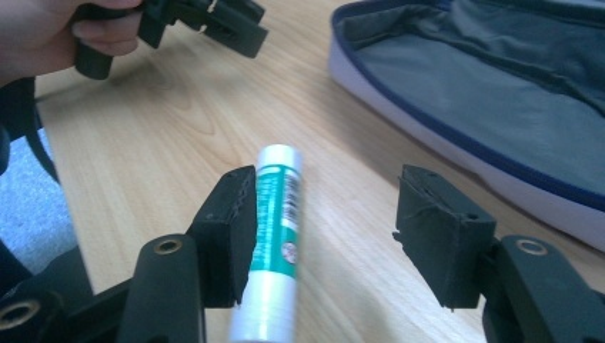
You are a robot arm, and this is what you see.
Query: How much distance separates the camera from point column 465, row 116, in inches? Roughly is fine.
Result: Approx. 8in
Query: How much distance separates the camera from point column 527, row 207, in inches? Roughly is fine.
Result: Approx. 6in
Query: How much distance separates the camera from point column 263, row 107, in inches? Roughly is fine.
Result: Approx. 9in
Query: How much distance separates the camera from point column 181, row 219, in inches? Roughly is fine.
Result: Approx. 7in
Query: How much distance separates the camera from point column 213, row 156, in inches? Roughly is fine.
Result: Approx. 8in
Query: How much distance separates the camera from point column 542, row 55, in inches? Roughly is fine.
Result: Approx. 8in
